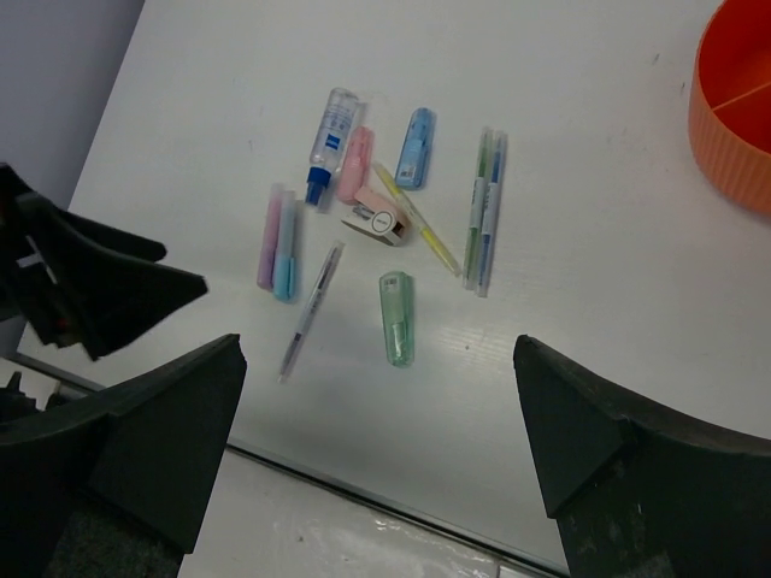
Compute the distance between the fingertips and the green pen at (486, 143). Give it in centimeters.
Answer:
Approximately 33.2 centimeters.
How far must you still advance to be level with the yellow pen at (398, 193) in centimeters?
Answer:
About 28.1 centimeters along the axis.
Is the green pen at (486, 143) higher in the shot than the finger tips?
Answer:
Yes.
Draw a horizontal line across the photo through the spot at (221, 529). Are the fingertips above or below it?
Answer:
In the photo, the fingertips are above the spot at (221, 529).
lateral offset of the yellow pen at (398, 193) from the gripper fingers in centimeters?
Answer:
0.6 centimeters right, approximately.
